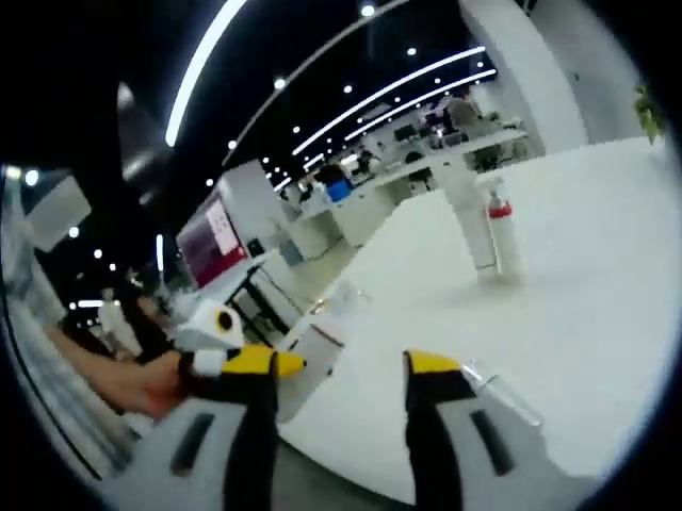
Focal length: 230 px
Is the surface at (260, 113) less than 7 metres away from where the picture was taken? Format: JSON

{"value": true}

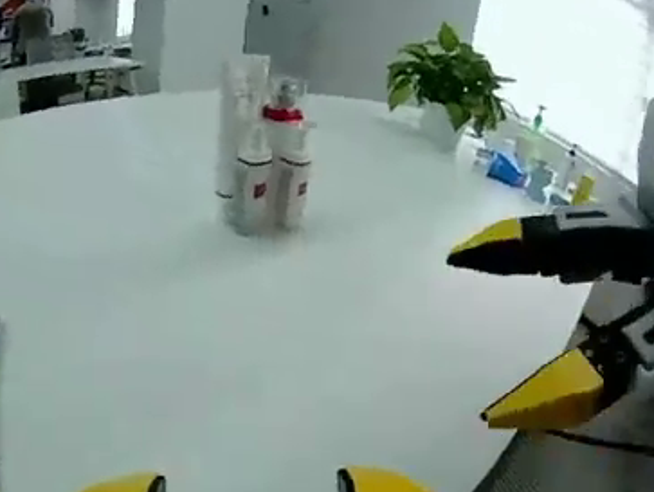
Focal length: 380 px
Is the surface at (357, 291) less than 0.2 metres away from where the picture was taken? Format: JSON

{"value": false}

